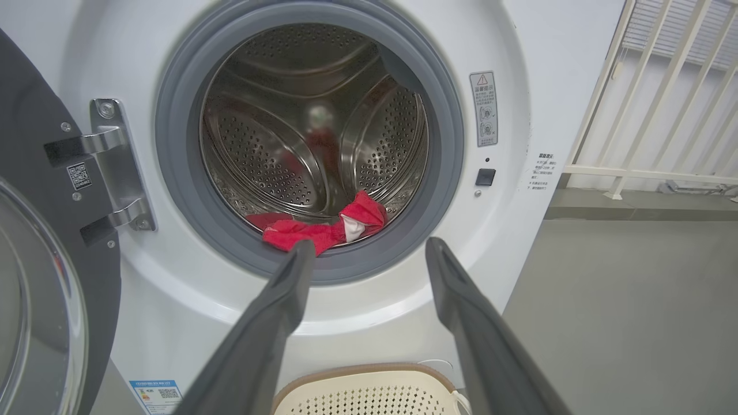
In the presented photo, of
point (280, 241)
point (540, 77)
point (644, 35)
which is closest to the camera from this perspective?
point (540, 77)

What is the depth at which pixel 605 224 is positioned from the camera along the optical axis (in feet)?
4.050

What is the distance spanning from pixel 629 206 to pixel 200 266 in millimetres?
1784

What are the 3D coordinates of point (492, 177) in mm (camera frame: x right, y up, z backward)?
(154, 29, -351)

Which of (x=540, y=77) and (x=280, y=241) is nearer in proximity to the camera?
(x=540, y=77)

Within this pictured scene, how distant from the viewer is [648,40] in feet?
3.750

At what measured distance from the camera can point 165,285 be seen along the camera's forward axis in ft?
1.083

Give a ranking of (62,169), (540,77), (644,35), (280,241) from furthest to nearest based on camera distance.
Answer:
(644,35), (280,241), (540,77), (62,169)

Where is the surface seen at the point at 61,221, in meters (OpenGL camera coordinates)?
(-0.239, -0.016, -0.206)

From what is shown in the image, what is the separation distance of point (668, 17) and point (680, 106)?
43.5cm

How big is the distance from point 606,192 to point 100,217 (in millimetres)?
1967

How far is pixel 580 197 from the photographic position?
140.0cm

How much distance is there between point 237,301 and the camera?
372 millimetres

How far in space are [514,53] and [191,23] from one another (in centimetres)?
30.0

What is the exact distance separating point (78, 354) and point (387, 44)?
0.332 m

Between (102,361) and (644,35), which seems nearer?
(102,361)

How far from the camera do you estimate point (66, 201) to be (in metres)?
0.209

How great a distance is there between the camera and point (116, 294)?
26.7 cm

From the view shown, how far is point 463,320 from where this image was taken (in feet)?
0.235

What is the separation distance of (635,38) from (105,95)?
1788 mm

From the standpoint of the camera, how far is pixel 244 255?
346mm

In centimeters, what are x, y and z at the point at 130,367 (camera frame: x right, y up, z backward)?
(-33.6, -23.4, -37.6)

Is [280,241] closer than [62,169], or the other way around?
[62,169]
